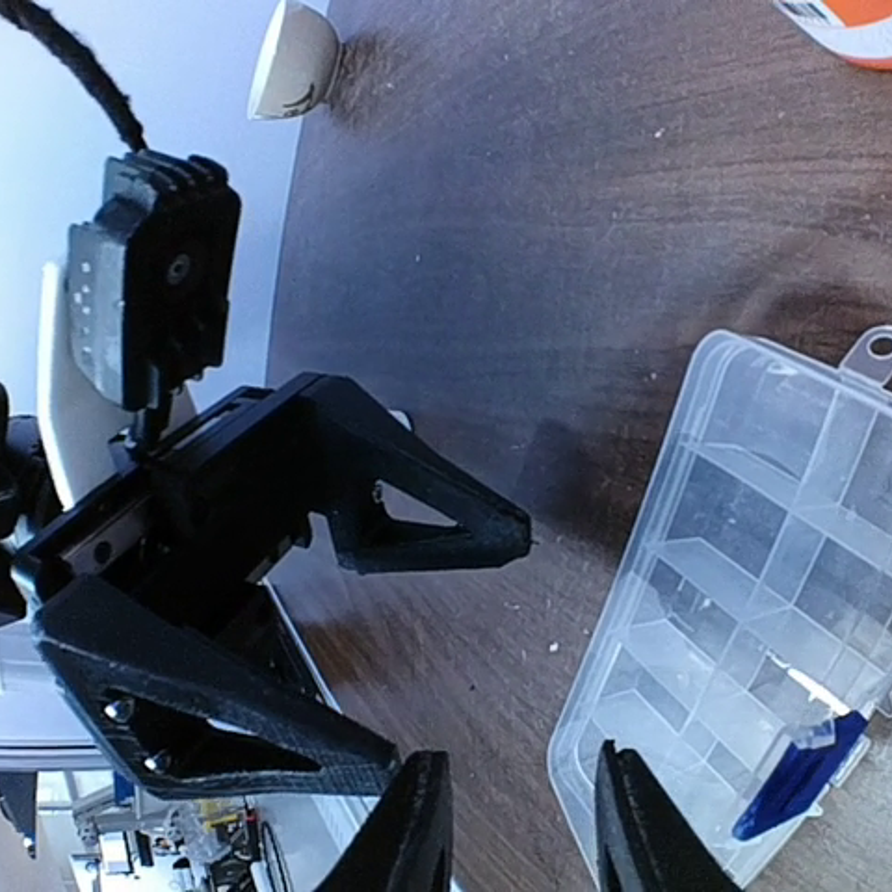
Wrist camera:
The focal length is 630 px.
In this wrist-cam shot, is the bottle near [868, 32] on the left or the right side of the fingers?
It's right for the bottle near [868, 32].
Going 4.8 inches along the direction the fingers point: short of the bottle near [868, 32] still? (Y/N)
N
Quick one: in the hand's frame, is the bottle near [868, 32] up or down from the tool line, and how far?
Go 4.8 inches up.
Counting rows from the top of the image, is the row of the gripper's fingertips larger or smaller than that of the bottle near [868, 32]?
The row number is larger for the gripper's fingertips.
